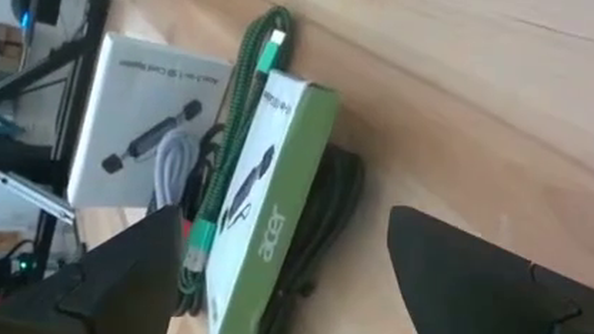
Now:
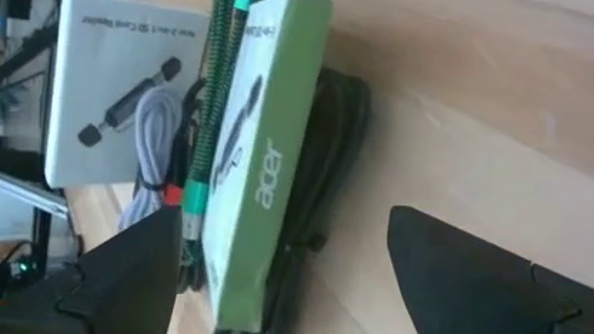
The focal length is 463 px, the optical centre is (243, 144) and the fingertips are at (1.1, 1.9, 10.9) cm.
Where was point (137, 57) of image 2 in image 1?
[163, 98]
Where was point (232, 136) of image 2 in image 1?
[242, 188]
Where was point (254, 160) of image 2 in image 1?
[261, 220]
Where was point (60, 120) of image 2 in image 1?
[87, 149]
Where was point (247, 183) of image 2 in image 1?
[252, 239]
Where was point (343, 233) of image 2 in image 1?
[330, 284]
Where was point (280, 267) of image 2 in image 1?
[273, 309]
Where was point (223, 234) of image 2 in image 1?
[226, 277]
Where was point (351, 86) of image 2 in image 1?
[349, 163]
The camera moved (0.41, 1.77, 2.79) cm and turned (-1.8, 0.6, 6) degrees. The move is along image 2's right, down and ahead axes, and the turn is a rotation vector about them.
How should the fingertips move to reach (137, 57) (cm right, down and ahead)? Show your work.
Same point in image 1: (163, 98)
Lens distortion: small
With the camera's turn undone = (163, 98) rotated by (1.8, -0.6, -6) degrees = (153, 92)
Shift in y = 92 − 57 = 35 px
Pixels from centre = 92 − 144 = -52 px
Depth = (focal length × move down − pixels from centre × move ahead) ÷ shift = (463 × 1.77 − (-52) × 2.79) ÷ 35 = (819.51 − (-145.08)) ÷ 35 = 964.59 ÷ 35 = 27.6 cm
Right of the camera = (x − centre x) × depth ÷ focal length = (137 − 243) × 27.6 ÷ 463 = -6.3 cm
Down from the camera = (y − centre y) × depth ÷ focal length = (57 − 144) × 27.6 ÷ 463 = -5.2 cm
From the fingertips = (right, down, depth) − fingertips = (-6.3, -5.2, 27.6) − (1.1, 1.9, 10.9) = (-7.4, -7.1, 16.7) cm
Between the fingers? no
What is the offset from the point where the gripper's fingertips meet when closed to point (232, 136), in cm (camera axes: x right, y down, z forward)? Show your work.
Same point in image 1: (242, 188)
Lens distortion: small
With the camera's turn undone = (242, 188) rotated by (1.8, -0.6, -6) degrees = (241, 174)
Shift in y = 174 − 136 = 38 px
Pixels from centre = 174 − 144 = 30 px
Depth = (focal length × move down − pixels from centre × move ahead) ÷ shift = (463 × 1.77 − 30 × 2.79) ÷ 38 = (819.51 − 83.7) ÷ 38 = 735.81 ÷ 38 = 19.4 cm
Right of the camera = (x − centre x) × depth ÷ focal length = (232 − 243) × 19.4 ÷ 463 = -0.5 cm
Down from the camera = (y − centre y) × depth ÷ focal length = (136 − 144) × 19.4 ÷ 463 = -0.3 cm
From the fingertips = (right, down, depth) − fingertips = (-0.5, -0.3, 19.4) − (1.1, 1.9, 10.9) = (-1.6, -2.2, 8.5) cm
Between the fingers? no
